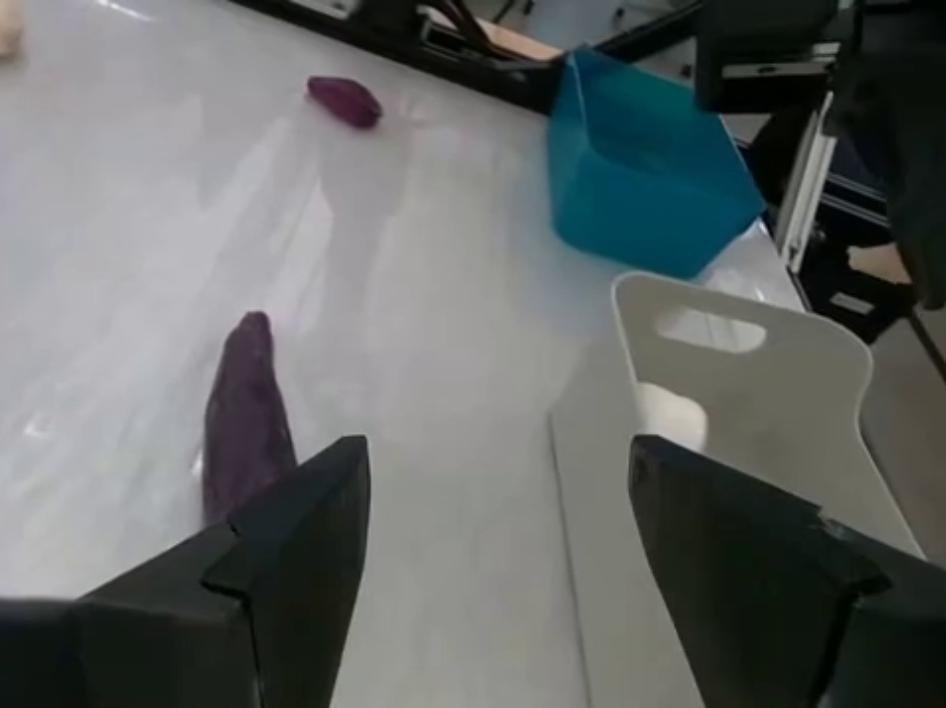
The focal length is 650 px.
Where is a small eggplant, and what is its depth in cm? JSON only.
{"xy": [342, 96], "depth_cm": 45.1}
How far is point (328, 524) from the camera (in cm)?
7.9
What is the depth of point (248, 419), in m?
0.234
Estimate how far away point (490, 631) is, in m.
0.242
